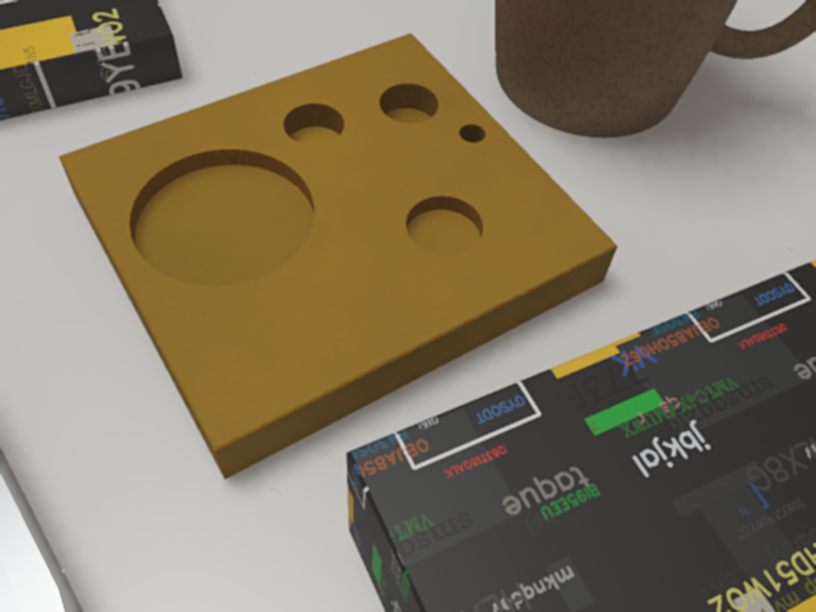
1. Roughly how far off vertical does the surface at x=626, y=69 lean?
about 6 degrees
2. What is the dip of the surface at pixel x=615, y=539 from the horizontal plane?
about 0 degrees
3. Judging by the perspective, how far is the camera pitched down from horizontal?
about 55 degrees
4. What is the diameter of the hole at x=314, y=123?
about 0.02 meters
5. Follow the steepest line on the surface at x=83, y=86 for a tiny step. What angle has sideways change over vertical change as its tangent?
about 0 degrees
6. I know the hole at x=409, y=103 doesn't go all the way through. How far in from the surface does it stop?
about 0.01 meters
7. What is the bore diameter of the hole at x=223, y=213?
about 0.05 meters
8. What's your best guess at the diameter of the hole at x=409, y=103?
about 0.02 meters
